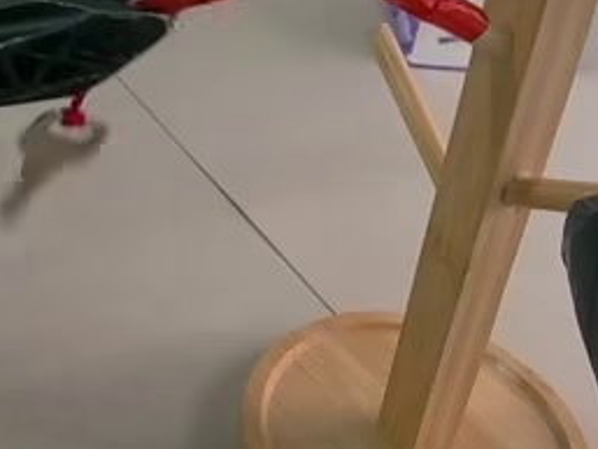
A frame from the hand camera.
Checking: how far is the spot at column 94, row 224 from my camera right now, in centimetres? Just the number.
41.9
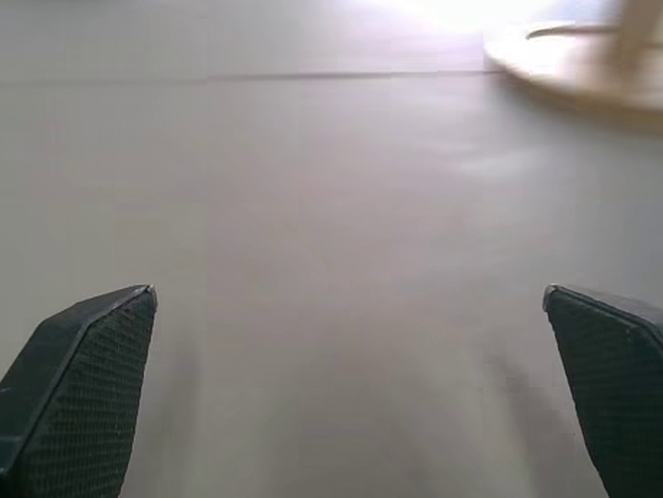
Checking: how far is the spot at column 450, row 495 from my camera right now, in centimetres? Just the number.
10.3
